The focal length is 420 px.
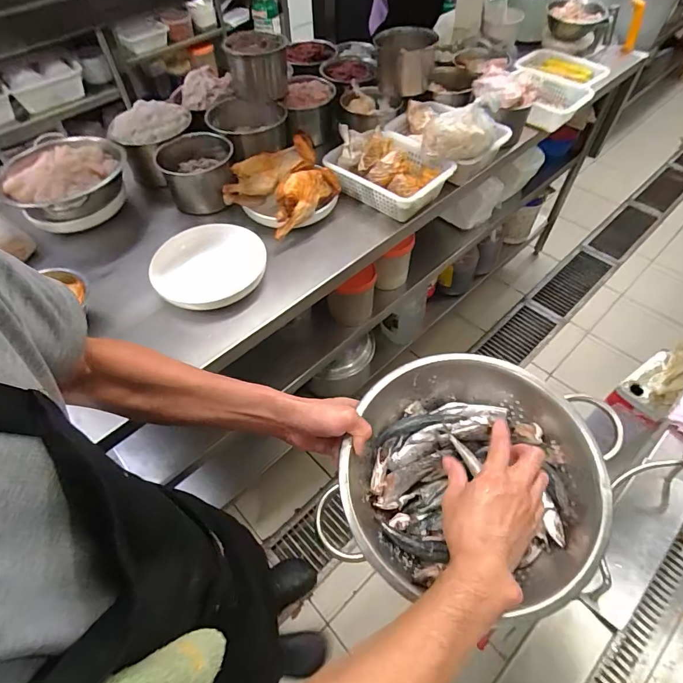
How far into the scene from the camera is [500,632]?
1.712 feet

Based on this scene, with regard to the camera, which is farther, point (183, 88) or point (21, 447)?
point (183, 88)

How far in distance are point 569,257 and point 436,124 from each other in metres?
1.30

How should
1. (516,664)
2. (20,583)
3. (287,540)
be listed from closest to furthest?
1. (20,583)
2. (516,664)
3. (287,540)

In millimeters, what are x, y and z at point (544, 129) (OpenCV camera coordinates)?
(526, -547, 1106)

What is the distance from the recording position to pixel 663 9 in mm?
1955

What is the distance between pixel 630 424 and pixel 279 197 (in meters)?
1.08

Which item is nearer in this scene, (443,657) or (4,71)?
(443,657)

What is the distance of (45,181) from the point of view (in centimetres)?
88.2

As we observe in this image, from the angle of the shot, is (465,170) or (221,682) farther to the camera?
(465,170)

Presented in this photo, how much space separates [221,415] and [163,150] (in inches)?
29.27

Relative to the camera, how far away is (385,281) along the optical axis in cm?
117.4

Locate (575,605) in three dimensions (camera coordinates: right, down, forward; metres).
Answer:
(0.294, 0.333, 0.526)

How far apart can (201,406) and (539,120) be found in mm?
1094

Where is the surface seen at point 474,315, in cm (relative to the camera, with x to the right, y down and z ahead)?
(54.1, -10.7, 172.6)

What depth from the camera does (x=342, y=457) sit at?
1.489 feet

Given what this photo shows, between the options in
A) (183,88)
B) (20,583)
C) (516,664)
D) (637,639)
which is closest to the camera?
(20,583)

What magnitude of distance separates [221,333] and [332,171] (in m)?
0.43

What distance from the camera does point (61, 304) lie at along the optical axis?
0.33m

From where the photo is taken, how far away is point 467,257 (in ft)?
4.69

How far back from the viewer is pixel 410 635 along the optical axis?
0.964 ft

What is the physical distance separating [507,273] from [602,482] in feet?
4.89

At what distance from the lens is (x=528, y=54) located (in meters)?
1.24
